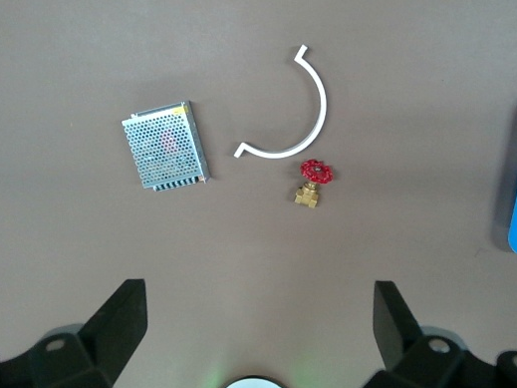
Pretend the robot grabs the perforated metal box seen at 162,136 and brings it to the white curved clip seen at 304,144. Does the gripper carry it left or right in the frame? Format: JSON
Answer:
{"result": "right"}
Would a 240 mm gap between the fingers be too small for the perforated metal box seen at 162,136? Format: JSON
Answer:
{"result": false}
